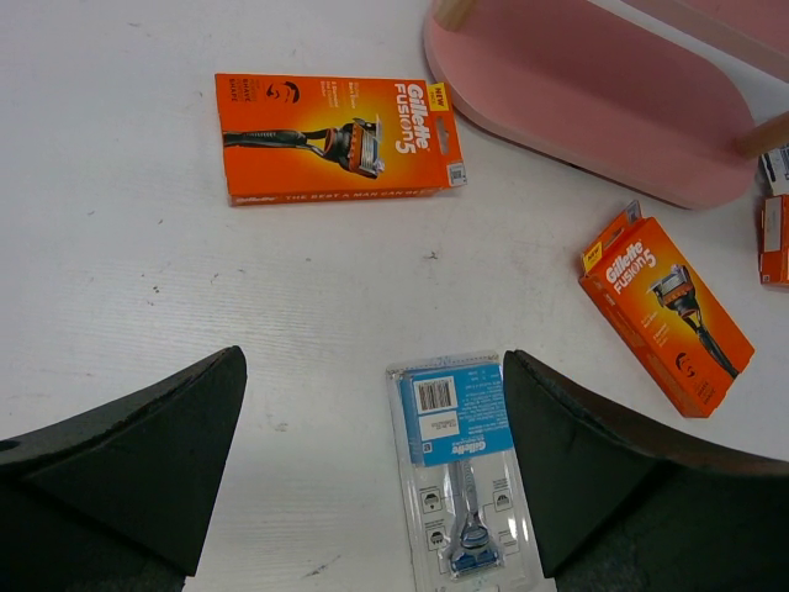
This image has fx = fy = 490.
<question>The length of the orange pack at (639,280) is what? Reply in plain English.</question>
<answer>It comes to about 0.194 m.</answer>
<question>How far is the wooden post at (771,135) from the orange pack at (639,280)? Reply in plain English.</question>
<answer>Estimated: 0.220 m.</answer>
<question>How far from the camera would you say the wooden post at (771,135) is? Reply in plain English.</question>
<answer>0.491 m from the camera.</answer>
